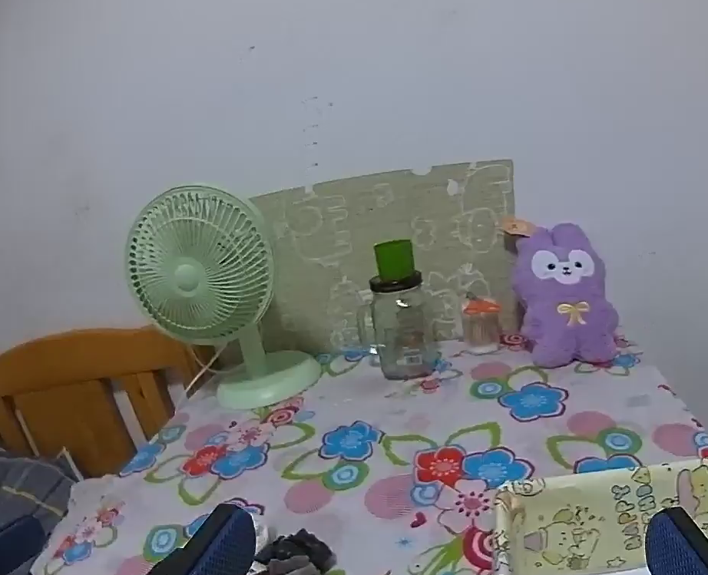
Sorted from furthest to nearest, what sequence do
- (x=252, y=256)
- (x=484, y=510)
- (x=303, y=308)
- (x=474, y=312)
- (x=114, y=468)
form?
(x=114, y=468) → (x=303, y=308) → (x=474, y=312) → (x=252, y=256) → (x=484, y=510)

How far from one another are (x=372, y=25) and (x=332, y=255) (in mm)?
388

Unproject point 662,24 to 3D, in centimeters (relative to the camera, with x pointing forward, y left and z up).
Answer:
(57.3, -46.3, 47.0)

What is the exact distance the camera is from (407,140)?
2.355 feet

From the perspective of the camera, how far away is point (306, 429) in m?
0.57

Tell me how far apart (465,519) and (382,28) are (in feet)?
2.28

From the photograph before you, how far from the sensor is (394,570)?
319mm

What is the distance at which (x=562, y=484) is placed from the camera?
0.24m

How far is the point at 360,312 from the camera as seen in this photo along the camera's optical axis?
801 mm

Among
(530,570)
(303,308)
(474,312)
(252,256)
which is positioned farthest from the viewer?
(303,308)

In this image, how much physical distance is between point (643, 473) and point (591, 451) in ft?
0.63

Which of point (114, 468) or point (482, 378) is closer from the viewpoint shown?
point (482, 378)

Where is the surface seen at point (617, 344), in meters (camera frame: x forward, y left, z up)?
(0.624, -0.390, -0.075)

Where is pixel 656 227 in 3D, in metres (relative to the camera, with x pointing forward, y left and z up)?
(0.658, -0.482, 0.118)

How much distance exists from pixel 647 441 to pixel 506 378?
225 millimetres

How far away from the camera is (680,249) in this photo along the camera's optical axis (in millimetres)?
654

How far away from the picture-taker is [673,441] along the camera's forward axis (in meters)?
0.38

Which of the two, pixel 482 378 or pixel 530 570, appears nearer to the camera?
pixel 530 570

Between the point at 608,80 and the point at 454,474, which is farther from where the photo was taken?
the point at 608,80

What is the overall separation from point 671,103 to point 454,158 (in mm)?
376

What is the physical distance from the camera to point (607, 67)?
0.62 metres

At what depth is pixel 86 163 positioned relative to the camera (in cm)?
83.6

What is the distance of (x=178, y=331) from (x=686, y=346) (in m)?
0.83
